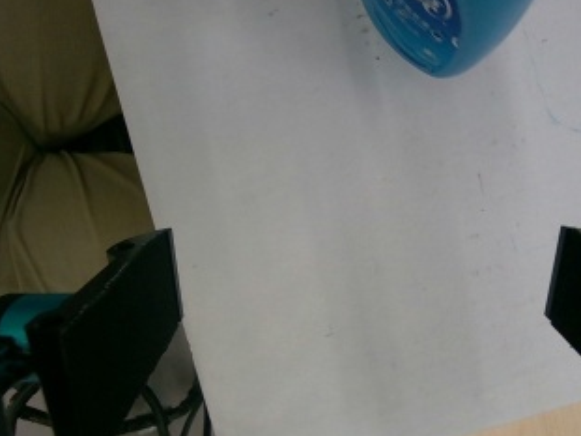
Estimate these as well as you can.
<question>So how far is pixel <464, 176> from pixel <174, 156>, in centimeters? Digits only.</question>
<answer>20.9</answer>
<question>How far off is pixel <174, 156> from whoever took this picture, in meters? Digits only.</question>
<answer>0.294</answer>
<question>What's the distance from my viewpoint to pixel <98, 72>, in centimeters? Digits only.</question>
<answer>45.3</answer>
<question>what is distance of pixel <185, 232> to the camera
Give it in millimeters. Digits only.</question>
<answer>293</answer>
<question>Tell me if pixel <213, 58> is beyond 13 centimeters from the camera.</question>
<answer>yes</answer>
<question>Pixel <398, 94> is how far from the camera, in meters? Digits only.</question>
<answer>0.288</answer>
